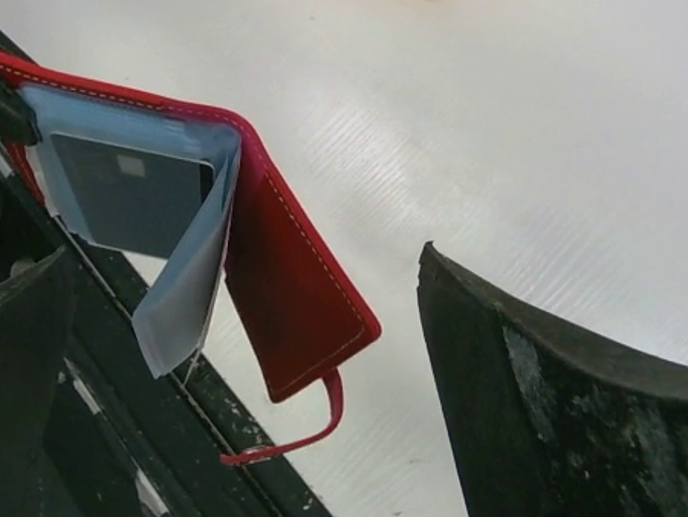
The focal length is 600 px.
**If the hand keeps moving straight where it points, how far until the fingertips are level with the black VIP credit card? (in centimetres)**
5.0 cm

**Is the card holder at (306, 320) at a distance of less than 10 cm from the tips of the gripper fingers? Reply YES or NO.**
YES

**Which direction, left or right, aligns the end effector with the black VIP credit card?**
left

